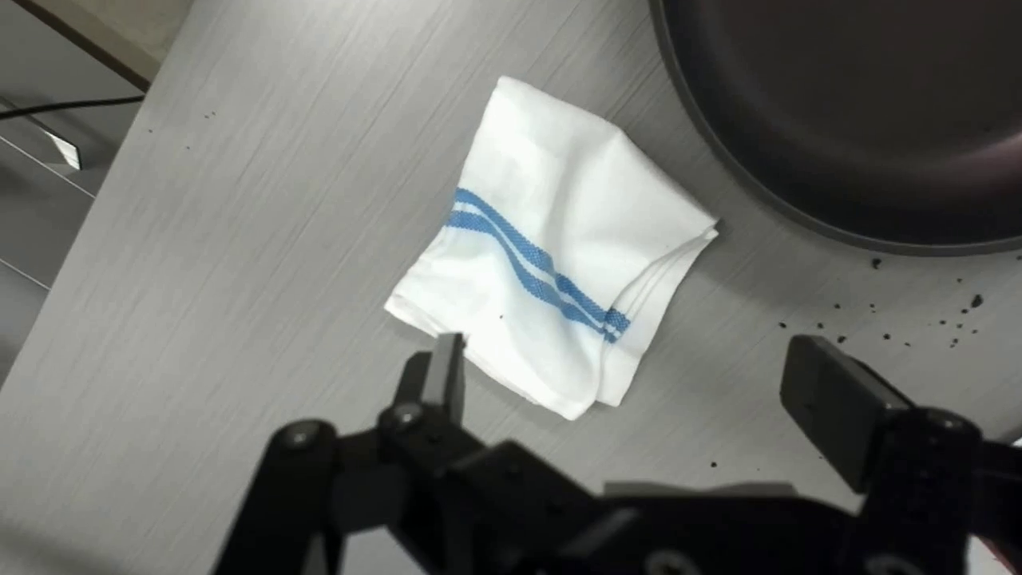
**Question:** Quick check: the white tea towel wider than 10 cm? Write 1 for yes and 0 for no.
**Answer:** 1

